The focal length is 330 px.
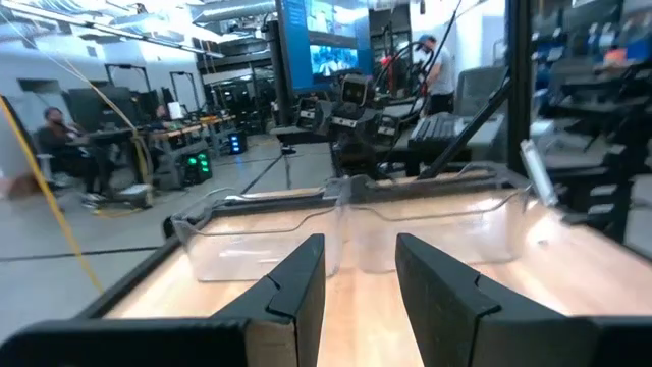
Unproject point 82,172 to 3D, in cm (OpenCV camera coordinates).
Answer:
(-319.7, -18.0, 423.2)

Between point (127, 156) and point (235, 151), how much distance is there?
6.073ft

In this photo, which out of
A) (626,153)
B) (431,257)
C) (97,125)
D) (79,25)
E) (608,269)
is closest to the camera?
(431,257)

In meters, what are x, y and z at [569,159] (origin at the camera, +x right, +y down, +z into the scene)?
(0.612, -0.069, 0.829)

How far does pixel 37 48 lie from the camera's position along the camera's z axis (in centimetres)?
456.1

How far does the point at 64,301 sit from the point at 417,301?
2885 mm

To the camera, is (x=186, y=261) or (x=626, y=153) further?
(x=626, y=153)

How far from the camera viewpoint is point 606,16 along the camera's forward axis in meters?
3.598

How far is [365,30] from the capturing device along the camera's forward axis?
146.9 centimetres

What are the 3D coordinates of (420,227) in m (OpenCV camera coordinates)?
(0.125, 0.056, 0.450)

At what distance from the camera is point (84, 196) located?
4.444 meters

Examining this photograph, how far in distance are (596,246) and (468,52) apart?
4251mm

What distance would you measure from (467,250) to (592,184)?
0.480 metres

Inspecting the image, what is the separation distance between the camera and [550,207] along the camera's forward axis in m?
0.620

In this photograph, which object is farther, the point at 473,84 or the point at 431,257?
the point at 473,84

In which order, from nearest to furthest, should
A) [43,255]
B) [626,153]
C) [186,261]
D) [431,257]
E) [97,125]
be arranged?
[431,257] < [186,261] < [626,153] < [43,255] < [97,125]

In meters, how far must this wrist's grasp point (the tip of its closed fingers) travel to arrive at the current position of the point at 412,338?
0.287

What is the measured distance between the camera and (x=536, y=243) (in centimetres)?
49.9

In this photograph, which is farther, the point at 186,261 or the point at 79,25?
the point at 79,25

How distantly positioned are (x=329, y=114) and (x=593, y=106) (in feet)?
2.191

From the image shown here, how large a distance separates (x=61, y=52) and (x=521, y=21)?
6117 millimetres

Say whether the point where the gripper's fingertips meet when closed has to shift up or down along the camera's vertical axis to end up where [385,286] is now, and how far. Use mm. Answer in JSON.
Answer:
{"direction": "down", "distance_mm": 116}

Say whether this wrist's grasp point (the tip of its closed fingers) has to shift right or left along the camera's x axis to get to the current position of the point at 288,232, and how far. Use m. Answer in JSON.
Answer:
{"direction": "left", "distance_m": 0.066}

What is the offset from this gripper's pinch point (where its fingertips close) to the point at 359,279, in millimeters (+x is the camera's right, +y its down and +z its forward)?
(33, 113, 359)

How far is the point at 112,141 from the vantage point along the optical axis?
4269 millimetres

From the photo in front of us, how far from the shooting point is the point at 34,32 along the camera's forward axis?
14.874ft

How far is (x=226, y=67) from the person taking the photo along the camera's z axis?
5.708 meters
